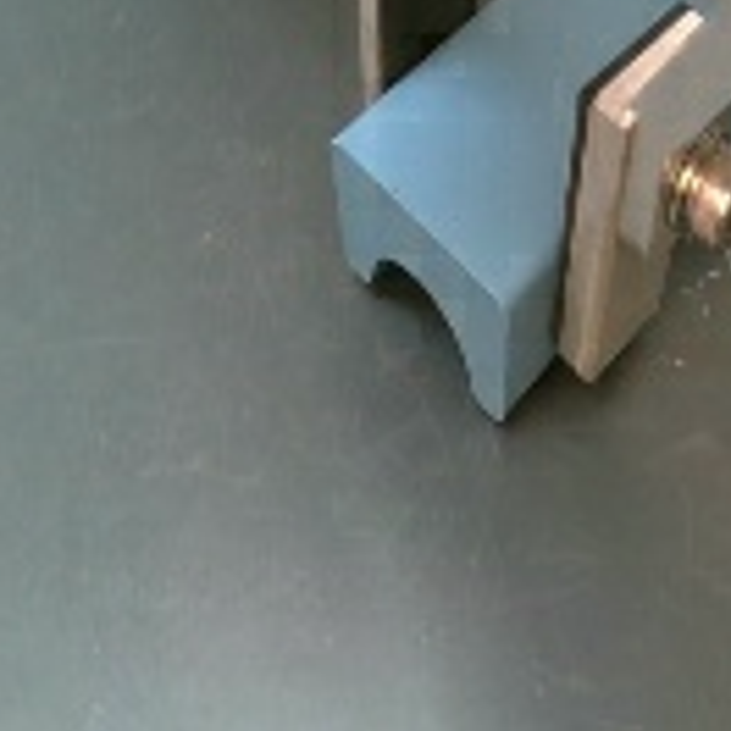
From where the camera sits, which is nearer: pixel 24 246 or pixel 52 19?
pixel 24 246

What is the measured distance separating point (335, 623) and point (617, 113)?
0.220 feet

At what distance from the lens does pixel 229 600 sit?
13.2cm

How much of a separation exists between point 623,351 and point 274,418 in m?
0.059

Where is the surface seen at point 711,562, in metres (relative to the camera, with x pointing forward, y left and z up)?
(0.125, -0.052, -0.022)

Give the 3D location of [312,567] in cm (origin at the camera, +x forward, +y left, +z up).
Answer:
(13.3, 0.8, -2.3)

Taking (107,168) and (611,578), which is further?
(107,168)

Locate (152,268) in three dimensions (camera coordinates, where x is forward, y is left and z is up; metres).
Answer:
(0.165, 0.039, 0.013)

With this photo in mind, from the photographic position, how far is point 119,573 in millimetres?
137

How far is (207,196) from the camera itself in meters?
0.173

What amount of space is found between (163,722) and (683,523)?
8.0 centimetres

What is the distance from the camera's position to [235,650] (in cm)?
12.8

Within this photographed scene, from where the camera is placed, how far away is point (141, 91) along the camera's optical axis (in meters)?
0.190

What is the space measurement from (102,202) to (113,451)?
0.045 meters

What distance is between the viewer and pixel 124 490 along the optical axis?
14.4cm

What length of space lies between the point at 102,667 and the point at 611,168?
0.089 metres

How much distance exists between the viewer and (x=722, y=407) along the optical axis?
13.7 centimetres

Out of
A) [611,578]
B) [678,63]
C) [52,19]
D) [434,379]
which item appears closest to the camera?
[678,63]

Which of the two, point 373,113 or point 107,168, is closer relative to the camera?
point 373,113

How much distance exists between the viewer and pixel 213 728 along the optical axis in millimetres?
123

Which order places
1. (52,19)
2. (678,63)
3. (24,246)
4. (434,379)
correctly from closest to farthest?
1. (678,63)
2. (434,379)
3. (24,246)
4. (52,19)

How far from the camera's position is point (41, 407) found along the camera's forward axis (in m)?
0.154

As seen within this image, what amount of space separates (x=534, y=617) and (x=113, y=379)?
7.9 cm
